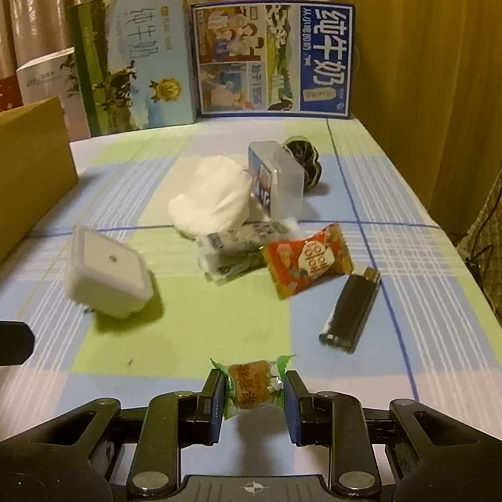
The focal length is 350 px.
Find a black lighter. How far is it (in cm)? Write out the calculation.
Position in the image: (344, 326)
Edge pixels: (337, 301), (368, 313)
Span in pixels = sqrt((368 - 337)**2 + (313 - 301)**2) = 33 px
Physical span ~ 2.3 cm
Distance from the camera = focal length * physical span / span in pixels = 350 * 2.3 / 33 = 24.4 cm
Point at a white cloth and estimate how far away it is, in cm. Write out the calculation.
Position in the image: (213, 203)
Edge pixels: (188, 235), (242, 167)
Span in pixels = sqrt((242 - 188)**2 + (235 - 167)**2) = 87 px
Physical span ~ 7.9 cm
Distance from the camera = focal length * physical span / span in pixels = 350 * 7.9 / 87 = 31.8 cm
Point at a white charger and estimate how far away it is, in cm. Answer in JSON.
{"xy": [106, 277], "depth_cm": 21.5}
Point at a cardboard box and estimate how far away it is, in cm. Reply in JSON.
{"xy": [132, 37], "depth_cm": 44.4}
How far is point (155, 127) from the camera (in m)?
0.57
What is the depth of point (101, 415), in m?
0.08
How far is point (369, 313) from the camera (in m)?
0.24
